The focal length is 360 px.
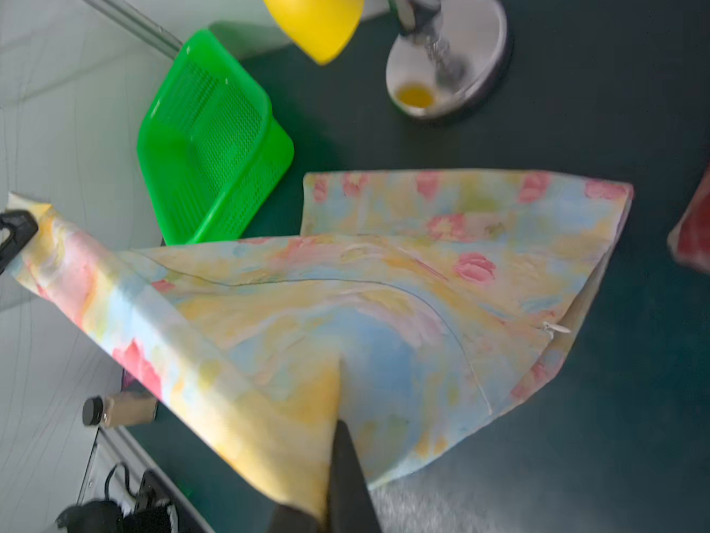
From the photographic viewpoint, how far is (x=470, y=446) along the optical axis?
0.351 meters

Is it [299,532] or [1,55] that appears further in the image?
[1,55]

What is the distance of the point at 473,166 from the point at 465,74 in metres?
0.096

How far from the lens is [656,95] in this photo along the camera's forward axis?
0.332 meters

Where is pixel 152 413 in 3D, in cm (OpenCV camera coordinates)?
(-36.2, 24.2, 61.5)

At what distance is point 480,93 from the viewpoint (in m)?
0.406

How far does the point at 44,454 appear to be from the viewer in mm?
668

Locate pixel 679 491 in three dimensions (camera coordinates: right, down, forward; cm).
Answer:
(21.5, 14.0, 28.4)

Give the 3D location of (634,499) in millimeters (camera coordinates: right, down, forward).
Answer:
(194, 152, 294)

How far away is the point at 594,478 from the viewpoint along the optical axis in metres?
0.306

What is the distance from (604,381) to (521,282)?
9.1cm

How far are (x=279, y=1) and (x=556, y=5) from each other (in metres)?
0.287

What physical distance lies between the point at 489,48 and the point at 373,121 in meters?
0.151

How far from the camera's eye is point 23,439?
633 mm

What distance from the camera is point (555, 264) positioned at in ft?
1.082

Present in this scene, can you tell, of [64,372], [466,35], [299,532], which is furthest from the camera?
[64,372]

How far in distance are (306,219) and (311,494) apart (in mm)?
447

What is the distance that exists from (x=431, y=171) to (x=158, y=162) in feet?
1.772

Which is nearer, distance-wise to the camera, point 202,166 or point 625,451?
point 625,451

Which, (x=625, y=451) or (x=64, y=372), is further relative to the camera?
(x=64, y=372)

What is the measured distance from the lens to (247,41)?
65.0 centimetres

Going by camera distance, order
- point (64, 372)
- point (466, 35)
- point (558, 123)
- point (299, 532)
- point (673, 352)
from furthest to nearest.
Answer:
point (64, 372), point (466, 35), point (558, 123), point (673, 352), point (299, 532)

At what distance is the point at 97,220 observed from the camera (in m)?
0.668
